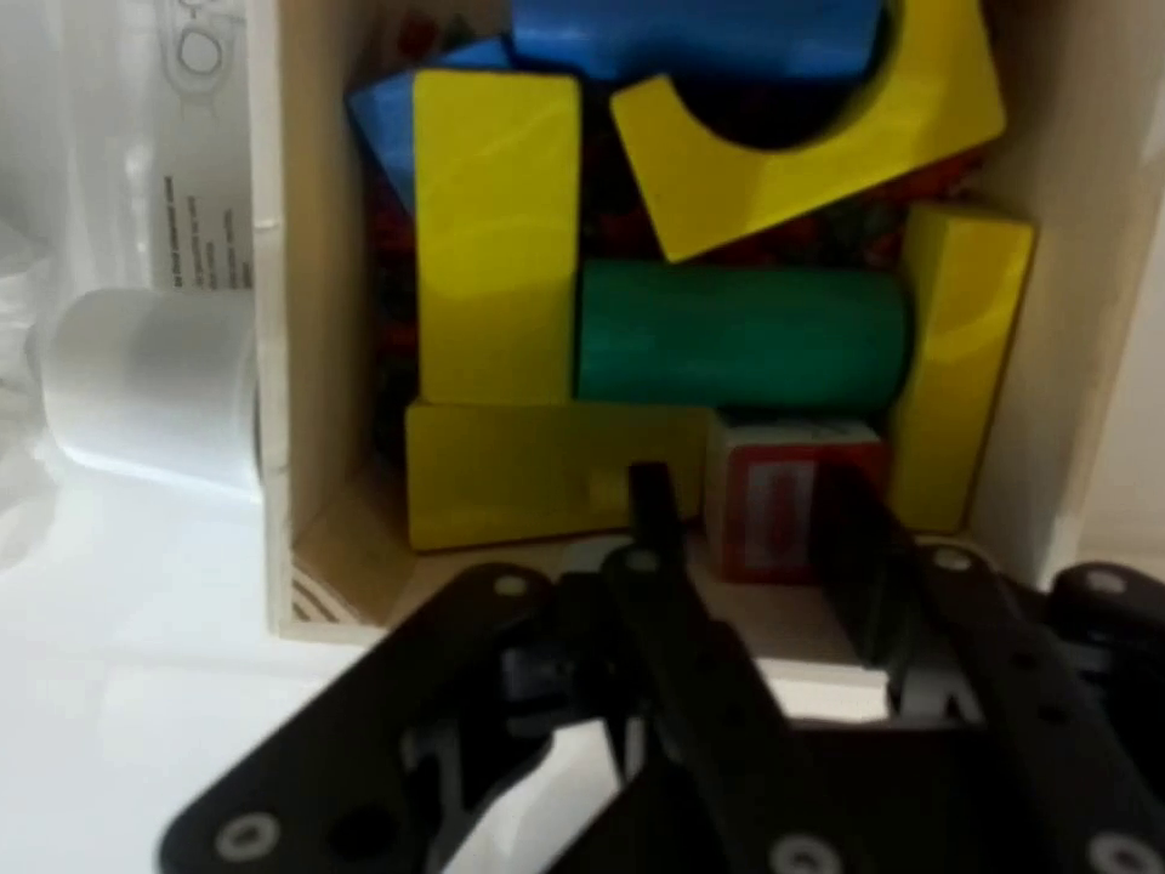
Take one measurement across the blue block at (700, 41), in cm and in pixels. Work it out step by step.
True size: about 5.9 cm
Edge pixels: (512, 41), (874, 41)
Apparent size = 874 - 512 = 362 px
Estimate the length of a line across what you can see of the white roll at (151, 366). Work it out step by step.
True size: about 3.8 cm
Edge pixels: (150, 479), (153, 291)
Apparent size = sqrt((153 - 150)^2 + (479 - 291)^2) = 188 px
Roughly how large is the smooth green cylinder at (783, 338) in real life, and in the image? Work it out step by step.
True size: about 6.0 cm
Edge pixels: (581, 329), (908, 344)
Apparent size = sqrt((908 - 581)^2 + (344 - 329)^2) = 327 px
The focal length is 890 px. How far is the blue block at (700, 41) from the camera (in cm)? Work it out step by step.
Distance from the camera = focal length * true size / apparent size = 890 * 5.9 / 362 = 14.5 cm
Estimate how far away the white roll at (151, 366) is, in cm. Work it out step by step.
Distance from the camera = focal length * true size / apparent size = 890 * 3.8 / 188 = 18.0 cm
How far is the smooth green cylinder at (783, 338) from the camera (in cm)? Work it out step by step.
Distance from the camera = focal length * true size / apparent size = 890 * 6.0 / 327 = 16.3 cm
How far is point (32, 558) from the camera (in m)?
0.230
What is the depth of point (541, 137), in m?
0.150
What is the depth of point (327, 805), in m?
0.082
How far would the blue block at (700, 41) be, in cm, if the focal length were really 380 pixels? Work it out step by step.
Distance from the camera = focal length * true size / apparent size = 380 * 5.9 / 362 = 6.2 cm
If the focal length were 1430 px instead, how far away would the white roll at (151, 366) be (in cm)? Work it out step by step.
Distance from the camera = focal length * true size / apparent size = 1430 * 3.8 / 188 = 28.9 cm
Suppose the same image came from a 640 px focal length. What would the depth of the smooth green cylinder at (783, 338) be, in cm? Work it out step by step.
Distance from the camera = focal length * true size / apparent size = 640 * 6.0 / 327 = 11.7 cm
